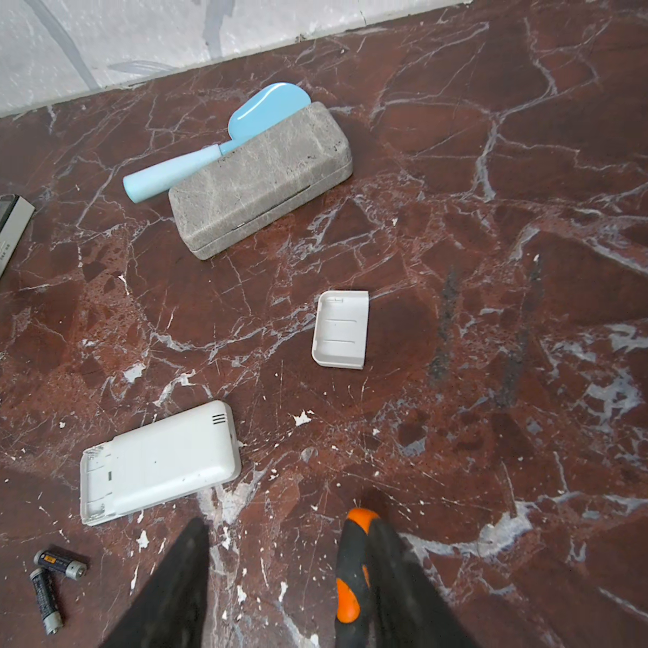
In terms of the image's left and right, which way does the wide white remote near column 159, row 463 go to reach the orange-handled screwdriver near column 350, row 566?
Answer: right
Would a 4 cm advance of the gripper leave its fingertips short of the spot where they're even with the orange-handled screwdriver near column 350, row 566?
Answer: yes
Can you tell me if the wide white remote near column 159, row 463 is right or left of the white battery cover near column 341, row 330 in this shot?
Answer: left
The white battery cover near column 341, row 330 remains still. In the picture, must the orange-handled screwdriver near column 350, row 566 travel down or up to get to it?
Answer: up
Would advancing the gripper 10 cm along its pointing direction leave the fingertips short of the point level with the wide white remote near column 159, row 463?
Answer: yes
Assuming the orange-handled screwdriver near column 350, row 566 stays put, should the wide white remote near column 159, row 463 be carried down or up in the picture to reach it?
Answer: down
